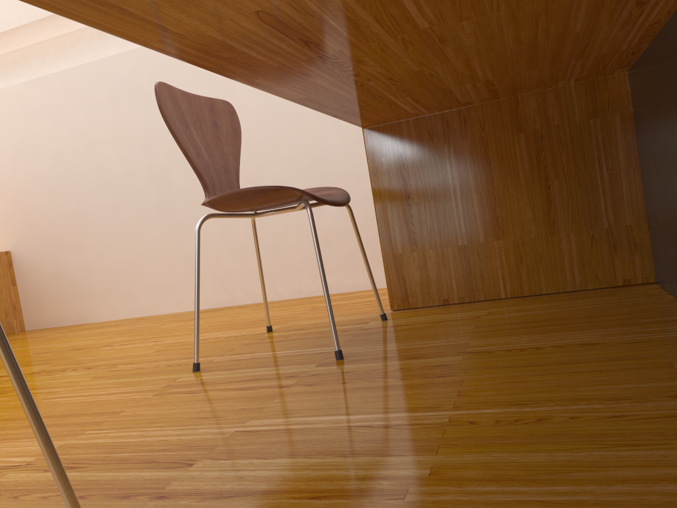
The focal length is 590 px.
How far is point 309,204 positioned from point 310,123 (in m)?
1.17

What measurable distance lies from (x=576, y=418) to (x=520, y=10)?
58 cm

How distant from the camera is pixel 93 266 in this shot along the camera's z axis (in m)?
2.83

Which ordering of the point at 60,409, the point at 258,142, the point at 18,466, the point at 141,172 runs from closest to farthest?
the point at 18,466 → the point at 60,409 → the point at 258,142 → the point at 141,172

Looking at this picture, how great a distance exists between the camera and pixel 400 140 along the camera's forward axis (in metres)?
1.72

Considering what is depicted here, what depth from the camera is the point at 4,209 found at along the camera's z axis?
9.72 ft

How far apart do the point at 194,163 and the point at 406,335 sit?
2.17ft

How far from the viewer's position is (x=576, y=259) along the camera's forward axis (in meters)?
1.60

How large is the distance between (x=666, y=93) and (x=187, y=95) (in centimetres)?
110

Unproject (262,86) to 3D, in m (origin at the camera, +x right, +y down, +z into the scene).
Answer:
(-0.14, -0.31, 1.07)

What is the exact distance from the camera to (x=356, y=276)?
242 centimetres

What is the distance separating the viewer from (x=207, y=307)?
265cm

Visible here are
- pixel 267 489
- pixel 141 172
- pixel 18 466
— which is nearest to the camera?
pixel 267 489

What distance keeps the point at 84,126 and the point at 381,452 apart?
8.29 feet

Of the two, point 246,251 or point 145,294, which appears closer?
point 246,251

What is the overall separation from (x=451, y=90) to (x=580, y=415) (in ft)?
2.89

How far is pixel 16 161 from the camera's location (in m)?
2.91

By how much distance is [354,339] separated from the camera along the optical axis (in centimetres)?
145

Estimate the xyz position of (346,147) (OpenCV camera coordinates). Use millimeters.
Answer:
(31, -430, 2373)

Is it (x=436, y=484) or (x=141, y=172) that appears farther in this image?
(x=141, y=172)

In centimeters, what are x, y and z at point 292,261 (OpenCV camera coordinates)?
(-20, 3, 250)

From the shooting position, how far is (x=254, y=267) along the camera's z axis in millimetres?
2557
